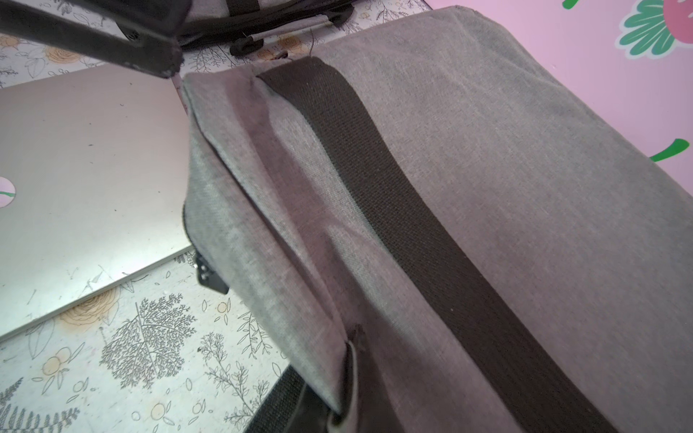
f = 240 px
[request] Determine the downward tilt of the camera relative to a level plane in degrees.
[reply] Approx. 67°
